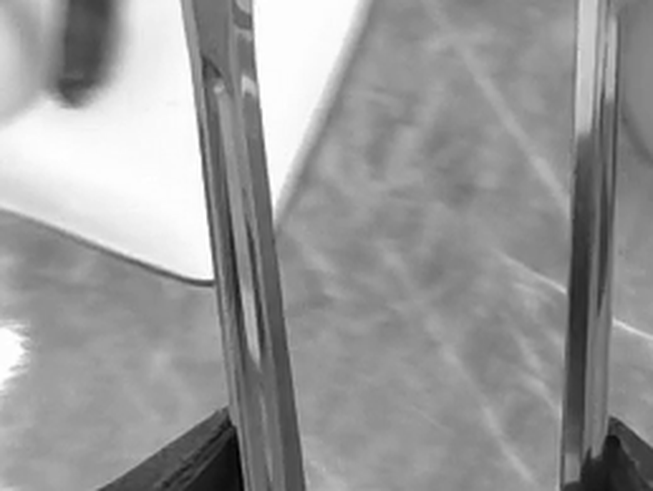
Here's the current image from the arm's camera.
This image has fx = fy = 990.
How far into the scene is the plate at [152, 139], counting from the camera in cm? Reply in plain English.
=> The plate at [152, 139] sits about 38.8cm away.
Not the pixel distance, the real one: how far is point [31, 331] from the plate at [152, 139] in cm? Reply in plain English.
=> It's about 8.5cm.
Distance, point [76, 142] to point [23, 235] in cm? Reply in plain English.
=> About 4.1cm apart.
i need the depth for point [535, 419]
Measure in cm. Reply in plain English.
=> The depth is 41.7cm.
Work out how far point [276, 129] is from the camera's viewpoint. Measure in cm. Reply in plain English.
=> I'd say 38.5cm.
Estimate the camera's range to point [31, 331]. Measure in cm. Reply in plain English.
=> 38.5cm from the camera.
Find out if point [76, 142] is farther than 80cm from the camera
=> no
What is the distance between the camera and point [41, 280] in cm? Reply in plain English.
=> That's 38.8cm.
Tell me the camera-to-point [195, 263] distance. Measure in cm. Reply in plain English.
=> About 36.9cm from the camera.
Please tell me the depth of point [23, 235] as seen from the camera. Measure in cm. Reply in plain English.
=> That's 38.8cm.
